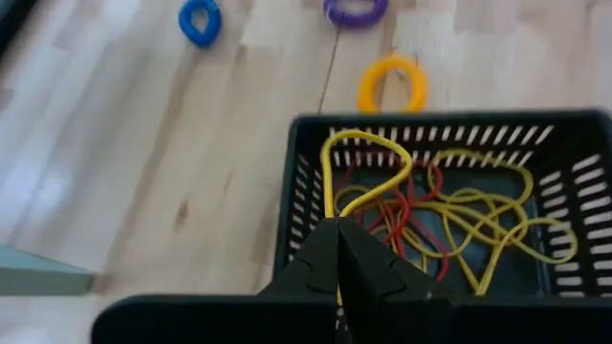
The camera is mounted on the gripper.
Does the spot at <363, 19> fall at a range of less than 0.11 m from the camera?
No.
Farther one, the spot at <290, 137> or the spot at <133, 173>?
The spot at <133, 173>.
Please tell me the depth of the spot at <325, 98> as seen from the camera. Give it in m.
0.240 m.
